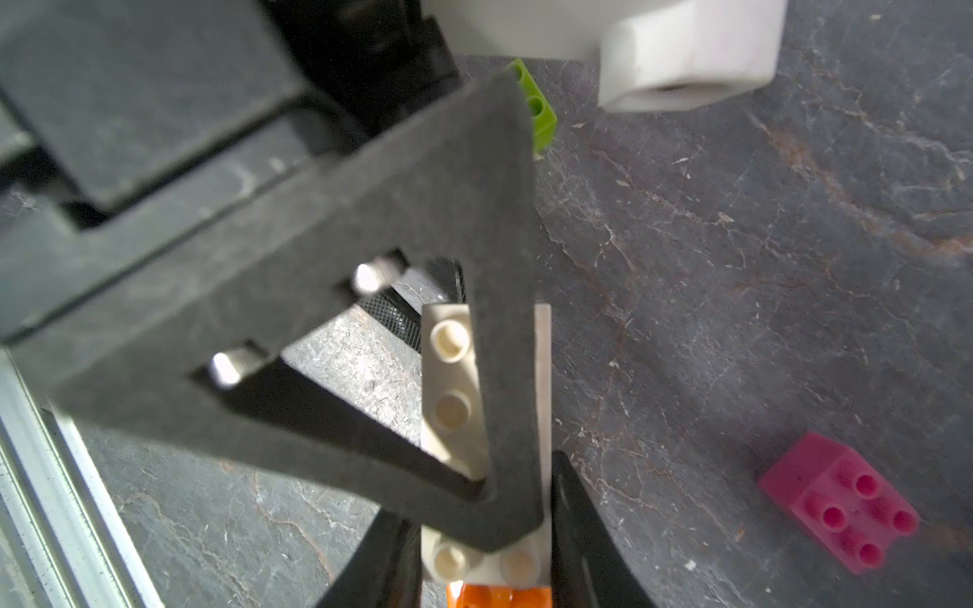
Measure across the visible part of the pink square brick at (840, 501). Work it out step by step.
Real span ≈ 3.2 cm
Opposite edges: (810, 534), (872, 468)
Span in pixels = √((872 - 810)² + (534 - 468)²) = 91 px
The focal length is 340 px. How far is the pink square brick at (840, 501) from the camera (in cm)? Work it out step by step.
Distance = focal length × real span / span in pixels = 340 × 3.2 / 91 = 12.0 cm
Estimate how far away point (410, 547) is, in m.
0.068
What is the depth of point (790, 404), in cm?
14.8
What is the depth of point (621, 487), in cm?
15.4
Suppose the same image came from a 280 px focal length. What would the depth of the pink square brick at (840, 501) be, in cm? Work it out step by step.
Distance = focal length × real span / span in pixels = 280 × 3.2 / 91 = 9.8 cm
